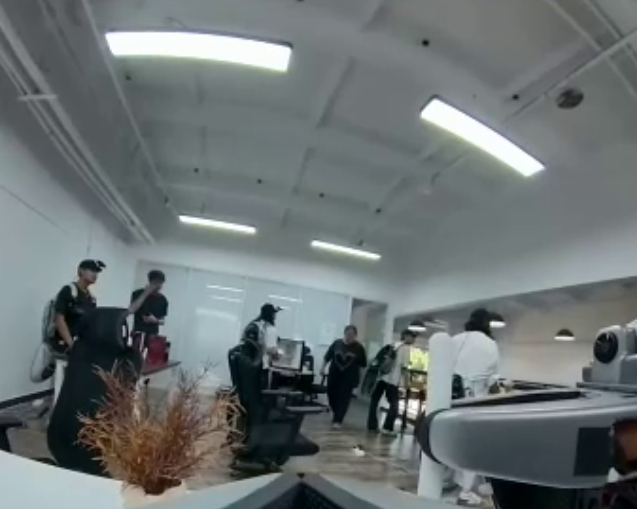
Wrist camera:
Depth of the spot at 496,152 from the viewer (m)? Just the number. 2.18
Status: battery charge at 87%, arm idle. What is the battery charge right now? The battery charge is at 87%.
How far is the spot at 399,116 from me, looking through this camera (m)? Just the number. 3.29
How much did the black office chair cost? I can't tell the chair's price from a photo.
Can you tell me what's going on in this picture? Several people are standing or walking around a bright indoor workspace with office chairs and desks, while a dried reddish-brown plant and part of a grey mechanical device appear in the foreground.
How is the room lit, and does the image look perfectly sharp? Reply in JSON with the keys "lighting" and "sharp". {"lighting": "bright ceiling light panels", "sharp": false}
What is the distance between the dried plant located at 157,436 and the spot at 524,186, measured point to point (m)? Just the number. 4.88
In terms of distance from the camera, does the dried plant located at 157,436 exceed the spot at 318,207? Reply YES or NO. NO
